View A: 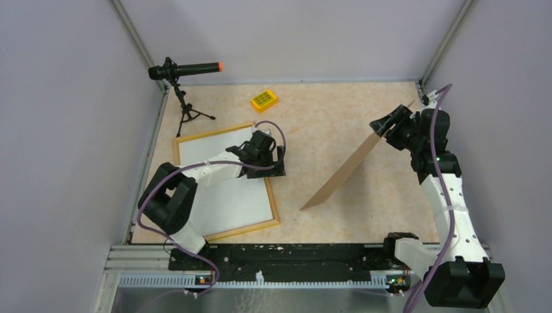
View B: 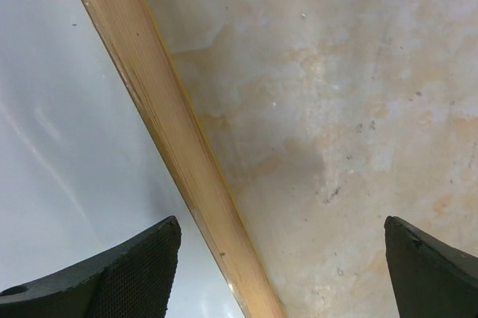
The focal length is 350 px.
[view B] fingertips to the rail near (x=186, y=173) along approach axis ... 2 cm
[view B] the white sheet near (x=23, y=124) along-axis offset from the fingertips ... 2 cm
